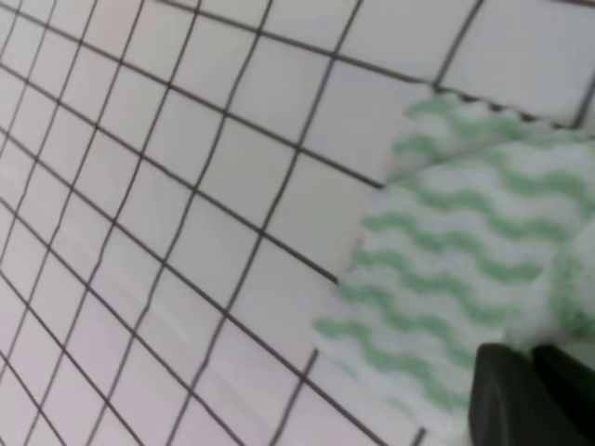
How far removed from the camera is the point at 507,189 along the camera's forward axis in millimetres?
193

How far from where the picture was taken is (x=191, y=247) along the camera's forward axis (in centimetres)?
27.9

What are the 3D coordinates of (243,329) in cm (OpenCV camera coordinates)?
(-2.0, 4.0, 25.2)

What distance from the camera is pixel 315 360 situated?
0.23 m

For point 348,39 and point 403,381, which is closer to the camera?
point 403,381

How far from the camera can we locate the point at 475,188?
199mm

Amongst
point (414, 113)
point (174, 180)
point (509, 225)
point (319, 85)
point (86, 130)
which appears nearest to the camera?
point (509, 225)

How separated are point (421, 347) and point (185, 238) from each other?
13.3cm

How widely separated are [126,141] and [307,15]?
0.421 ft

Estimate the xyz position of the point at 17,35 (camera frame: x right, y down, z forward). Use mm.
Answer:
(-197, -149, 416)

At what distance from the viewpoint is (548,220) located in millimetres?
183

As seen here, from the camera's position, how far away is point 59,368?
0.33 m

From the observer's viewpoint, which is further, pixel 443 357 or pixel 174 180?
pixel 174 180

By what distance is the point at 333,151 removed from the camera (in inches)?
9.39

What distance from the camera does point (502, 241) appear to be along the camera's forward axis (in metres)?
0.19

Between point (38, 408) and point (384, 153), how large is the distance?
0.828 ft

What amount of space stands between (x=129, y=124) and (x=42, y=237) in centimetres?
9.8

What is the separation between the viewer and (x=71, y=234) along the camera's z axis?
34.0cm

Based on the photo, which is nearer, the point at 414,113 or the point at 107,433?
the point at 414,113

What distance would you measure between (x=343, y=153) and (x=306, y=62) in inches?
1.97

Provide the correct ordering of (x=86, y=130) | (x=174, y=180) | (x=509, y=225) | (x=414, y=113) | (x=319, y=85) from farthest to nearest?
1. (x=86, y=130)
2. (x=174, y=180)
3. (x=319, y=85)
4. (x=414, y=113)
5. (x=509, y=225)

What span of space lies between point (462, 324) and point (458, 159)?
0.06m

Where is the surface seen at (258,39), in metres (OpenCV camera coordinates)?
(-0.014, -0.097, 0.275)
